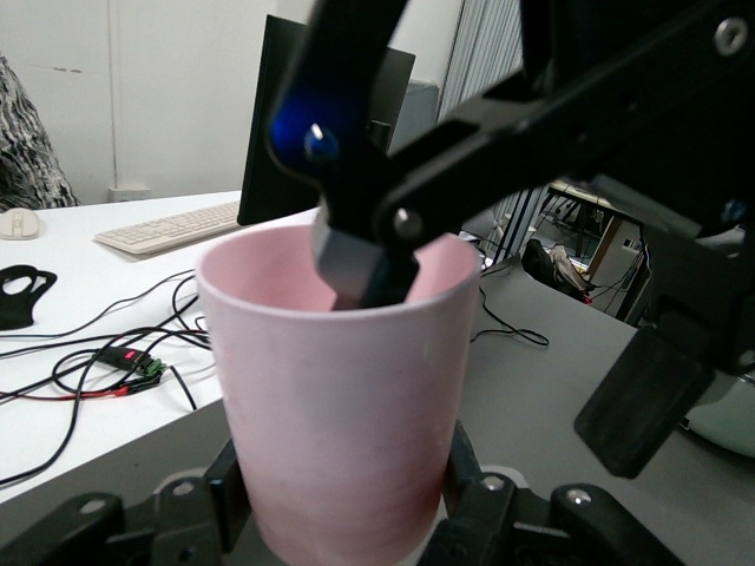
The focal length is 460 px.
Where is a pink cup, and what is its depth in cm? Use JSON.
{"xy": [342, 397], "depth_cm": 8.5}
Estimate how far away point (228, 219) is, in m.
1.110
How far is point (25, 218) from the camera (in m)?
0.870
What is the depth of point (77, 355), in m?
0.621
